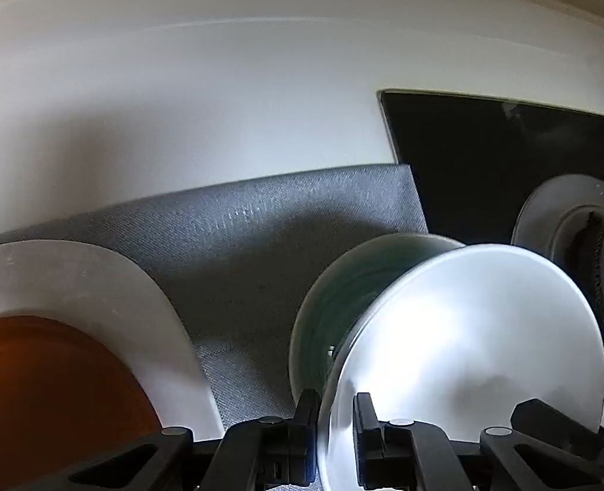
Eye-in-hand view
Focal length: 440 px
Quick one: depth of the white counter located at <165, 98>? 10.3 inches
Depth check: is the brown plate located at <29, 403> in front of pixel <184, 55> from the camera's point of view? yes
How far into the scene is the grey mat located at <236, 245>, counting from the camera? 9.3 inches
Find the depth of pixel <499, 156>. 11.7 inches
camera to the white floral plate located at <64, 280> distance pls 7.3 inches
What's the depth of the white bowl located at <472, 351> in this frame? 6.6 inches
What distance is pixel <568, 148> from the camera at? 12.5 inches
